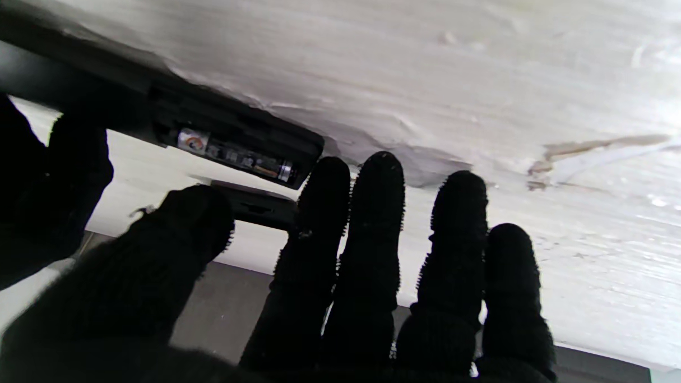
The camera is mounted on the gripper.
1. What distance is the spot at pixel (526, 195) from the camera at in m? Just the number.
0.117
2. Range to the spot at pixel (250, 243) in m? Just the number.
0.282
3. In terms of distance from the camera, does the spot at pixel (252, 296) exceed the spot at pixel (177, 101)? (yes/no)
yes
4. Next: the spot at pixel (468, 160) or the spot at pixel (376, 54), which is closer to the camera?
spot at pixel (376, 54)
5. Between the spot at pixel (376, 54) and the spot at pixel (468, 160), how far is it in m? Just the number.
0.050
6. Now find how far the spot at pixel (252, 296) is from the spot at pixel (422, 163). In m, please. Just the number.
0.449
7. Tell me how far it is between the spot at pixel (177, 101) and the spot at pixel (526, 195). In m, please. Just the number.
0.127
